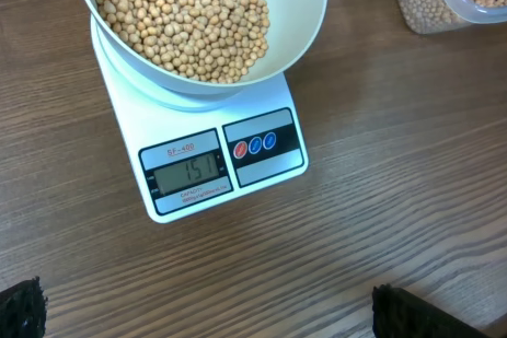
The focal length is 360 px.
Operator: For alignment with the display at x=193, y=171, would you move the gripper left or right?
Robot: left
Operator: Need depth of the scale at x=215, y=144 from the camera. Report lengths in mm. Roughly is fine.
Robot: about 298 mm
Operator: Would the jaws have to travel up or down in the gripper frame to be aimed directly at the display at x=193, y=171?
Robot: down
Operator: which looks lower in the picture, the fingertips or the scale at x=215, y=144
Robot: the fingertips
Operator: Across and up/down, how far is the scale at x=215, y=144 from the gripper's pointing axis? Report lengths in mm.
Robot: 3 mm left, then 35 mm down
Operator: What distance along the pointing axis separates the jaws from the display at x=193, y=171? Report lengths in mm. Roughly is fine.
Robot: about 193 mm
